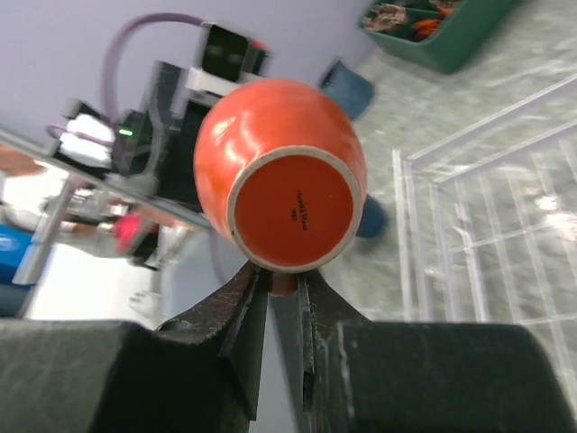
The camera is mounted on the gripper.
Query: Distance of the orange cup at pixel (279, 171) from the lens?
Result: 94mm
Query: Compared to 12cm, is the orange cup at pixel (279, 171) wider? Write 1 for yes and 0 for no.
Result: 0
